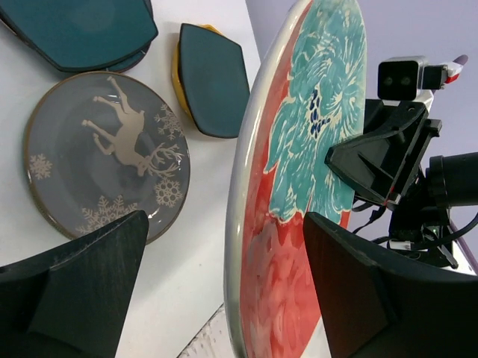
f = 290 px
Prompt: How far do I shift left or right to line up with the dark teal rounded-square plate at (75, 30)? Roughly is fine.
Response: The TCP must translate sideways to align with the dark teal rounded-square plate at (75, 30), by 169 millimeters left.

Prompt: How far is the yellow plate at (177, 74) displaced sideways from the gripper fingers? Roughly is fine.
Response: The lateral offset of the yellow plate at (177, 74) from the gripper fingertips is 84 millimeters left.

Prompt: how far ahead of the gripper tips is the dark teal rounded-square plate at (75, 30) along its axis
Roughly is fine.
Response: Along where the gripper points, the separation between its tips and the dark teal rounded-square plate at (75, 30) is 243 millimeters.

Prompt: Would the yellow plate at (177, 74) remain out ahead of the end effector after it moves 220 millimeters forward? (Y/N)
Response: Y

